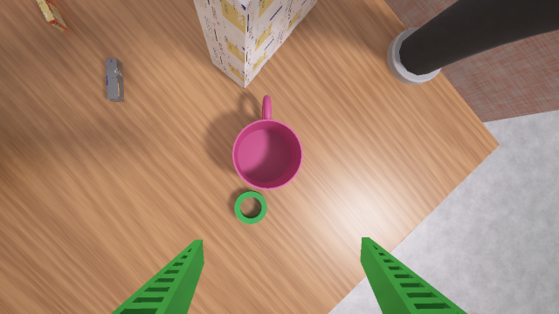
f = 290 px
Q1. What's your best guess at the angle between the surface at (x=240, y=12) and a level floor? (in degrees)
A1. 90

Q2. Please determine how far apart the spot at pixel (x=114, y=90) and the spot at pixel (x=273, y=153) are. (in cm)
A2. 24.3

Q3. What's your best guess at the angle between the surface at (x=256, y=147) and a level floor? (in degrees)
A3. 0

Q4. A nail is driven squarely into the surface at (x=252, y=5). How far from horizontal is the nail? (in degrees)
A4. 1

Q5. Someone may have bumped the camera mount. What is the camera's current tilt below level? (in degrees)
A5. 83

